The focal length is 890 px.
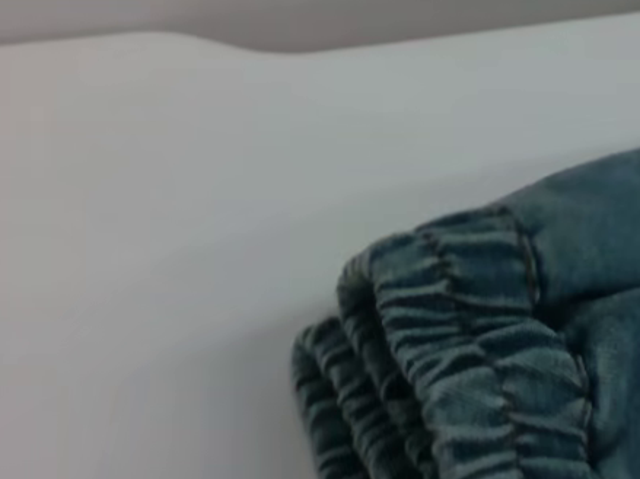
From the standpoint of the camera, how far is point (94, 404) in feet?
0.769

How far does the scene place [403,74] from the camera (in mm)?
341

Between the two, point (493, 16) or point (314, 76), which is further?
point (493, 16)

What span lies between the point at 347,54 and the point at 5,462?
7.93 inches

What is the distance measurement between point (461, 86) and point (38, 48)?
159 mm

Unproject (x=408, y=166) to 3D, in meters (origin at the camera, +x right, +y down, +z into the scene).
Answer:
(0.030, -0.025, 0.303)

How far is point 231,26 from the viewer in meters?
0.364

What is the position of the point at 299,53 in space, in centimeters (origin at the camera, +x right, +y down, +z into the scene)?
(-0.9, -7.9, 38.1)

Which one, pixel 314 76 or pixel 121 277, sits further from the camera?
pixel 314 76

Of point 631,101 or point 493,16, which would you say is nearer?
point 631,101

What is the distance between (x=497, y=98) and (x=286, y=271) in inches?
4.68

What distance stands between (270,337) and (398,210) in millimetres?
66

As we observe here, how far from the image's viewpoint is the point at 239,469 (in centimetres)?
22.3

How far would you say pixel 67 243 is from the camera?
0.272m

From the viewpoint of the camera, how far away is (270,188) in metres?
0.292

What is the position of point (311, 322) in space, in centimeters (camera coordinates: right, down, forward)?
(-0.3, 2.4, 25.5)

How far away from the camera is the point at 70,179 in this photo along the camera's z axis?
0.291 meters

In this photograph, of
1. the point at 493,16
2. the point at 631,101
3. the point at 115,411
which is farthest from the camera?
the point at 493,16

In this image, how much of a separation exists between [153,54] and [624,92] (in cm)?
17.9

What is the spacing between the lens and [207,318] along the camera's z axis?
255 millimetres

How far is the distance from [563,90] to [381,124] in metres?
0.075

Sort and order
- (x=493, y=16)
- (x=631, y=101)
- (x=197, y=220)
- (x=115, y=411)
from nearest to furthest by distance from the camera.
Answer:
(x=115, y=411), (x=197, y=220), (x=631, y=101), (x=493, y=16)

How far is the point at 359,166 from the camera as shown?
0.990 feet
